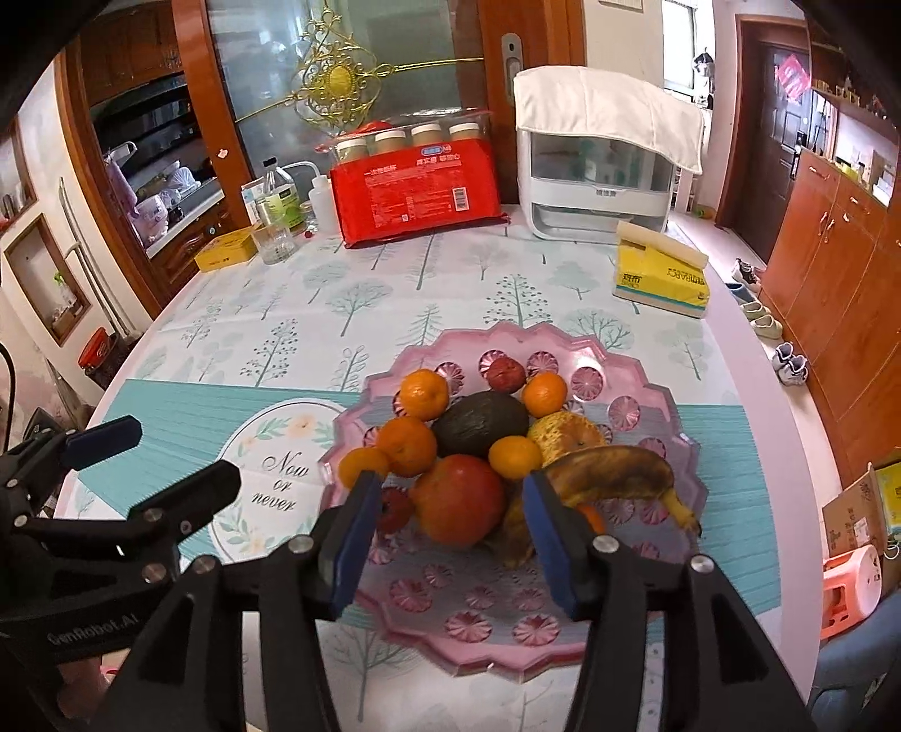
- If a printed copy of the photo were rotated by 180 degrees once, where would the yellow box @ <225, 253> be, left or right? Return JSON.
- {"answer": "right"}
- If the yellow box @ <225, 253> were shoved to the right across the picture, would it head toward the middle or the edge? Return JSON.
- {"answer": "the middle"}
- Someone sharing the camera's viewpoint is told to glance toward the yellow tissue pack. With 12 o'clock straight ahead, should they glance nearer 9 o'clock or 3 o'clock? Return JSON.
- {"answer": "3 o'clock"}
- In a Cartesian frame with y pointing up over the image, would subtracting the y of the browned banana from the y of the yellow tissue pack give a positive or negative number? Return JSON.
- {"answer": "positive"}
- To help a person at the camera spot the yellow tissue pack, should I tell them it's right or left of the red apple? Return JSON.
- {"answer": "right"}
